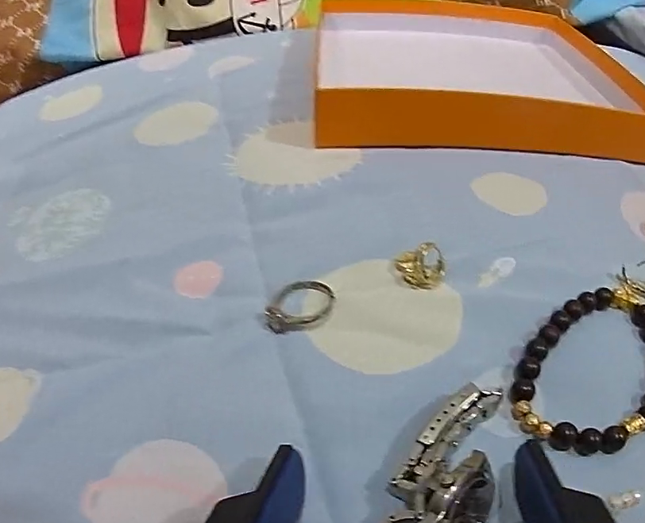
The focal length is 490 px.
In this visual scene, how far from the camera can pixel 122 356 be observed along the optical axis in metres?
0.15

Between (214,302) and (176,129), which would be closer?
(214,302)

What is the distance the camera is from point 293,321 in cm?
16.0

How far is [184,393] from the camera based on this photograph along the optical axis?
144 mm

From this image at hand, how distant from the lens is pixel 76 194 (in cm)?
22.6

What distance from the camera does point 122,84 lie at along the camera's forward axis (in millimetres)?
323

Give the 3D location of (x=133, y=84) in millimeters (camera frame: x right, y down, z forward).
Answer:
(-139, -129, 320)

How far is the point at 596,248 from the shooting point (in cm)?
18.1

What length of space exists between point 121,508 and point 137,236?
114 millimetres

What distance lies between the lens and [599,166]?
22.8 cm

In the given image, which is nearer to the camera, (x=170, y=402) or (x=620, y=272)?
(x=170, y=402)

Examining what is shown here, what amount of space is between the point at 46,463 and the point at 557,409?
0.528ft

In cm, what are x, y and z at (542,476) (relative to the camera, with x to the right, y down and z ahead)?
(4.6, 4.5, 8.9)

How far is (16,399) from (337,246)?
0.13 m

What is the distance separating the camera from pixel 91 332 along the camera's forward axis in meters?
0.16

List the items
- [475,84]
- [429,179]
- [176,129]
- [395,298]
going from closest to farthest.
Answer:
[395,298], [429,179], [176,129], [475,84]

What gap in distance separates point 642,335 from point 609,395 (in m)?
0.03

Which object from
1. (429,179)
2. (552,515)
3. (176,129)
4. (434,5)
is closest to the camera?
(552,515)

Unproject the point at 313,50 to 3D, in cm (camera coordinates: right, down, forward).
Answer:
(-1.1, -15.7, 34.1)

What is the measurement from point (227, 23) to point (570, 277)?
381mm

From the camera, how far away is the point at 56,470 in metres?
0.13

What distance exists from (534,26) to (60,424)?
43.6cm
